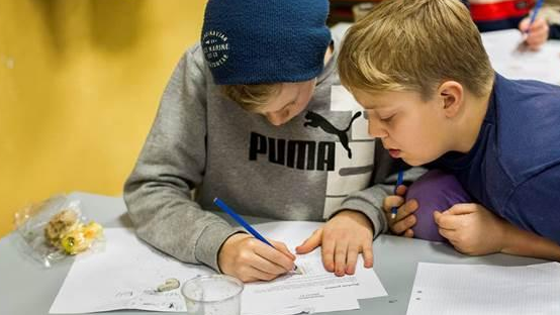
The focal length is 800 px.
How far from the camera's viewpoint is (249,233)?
138cm

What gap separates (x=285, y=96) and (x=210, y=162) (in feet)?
0.93

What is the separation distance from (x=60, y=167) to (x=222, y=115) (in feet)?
3.90

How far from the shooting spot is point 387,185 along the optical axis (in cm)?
154

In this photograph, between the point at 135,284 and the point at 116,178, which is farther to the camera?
the point at 116,178

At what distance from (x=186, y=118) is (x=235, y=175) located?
0.14 meters

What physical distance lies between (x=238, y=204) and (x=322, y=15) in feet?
1.45

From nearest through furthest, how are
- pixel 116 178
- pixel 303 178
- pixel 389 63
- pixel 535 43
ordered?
pixel 389 63 → pixel 303 178 → pixel 535 43 → pixel 116 178

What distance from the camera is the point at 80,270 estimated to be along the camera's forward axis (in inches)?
54.0

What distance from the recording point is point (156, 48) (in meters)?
3.06

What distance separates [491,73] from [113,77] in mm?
1786

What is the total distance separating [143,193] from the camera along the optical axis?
1513 mm

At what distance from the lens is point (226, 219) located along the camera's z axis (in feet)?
5.02

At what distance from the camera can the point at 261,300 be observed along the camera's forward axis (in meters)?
1.23

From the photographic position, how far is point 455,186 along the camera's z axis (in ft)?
4.62

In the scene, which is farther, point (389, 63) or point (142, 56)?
point (142, 56)

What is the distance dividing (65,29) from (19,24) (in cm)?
22

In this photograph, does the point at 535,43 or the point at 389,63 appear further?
the point at 535,43

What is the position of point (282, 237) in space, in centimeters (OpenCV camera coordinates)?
(0, 14, 144)

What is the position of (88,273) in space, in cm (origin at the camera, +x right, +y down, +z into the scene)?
(-32, 19, 136)

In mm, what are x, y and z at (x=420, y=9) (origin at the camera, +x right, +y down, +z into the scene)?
(222, -235, 1262)

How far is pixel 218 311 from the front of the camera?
3.49ft

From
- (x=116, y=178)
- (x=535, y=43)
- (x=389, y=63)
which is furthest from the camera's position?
(x=116, y=178)
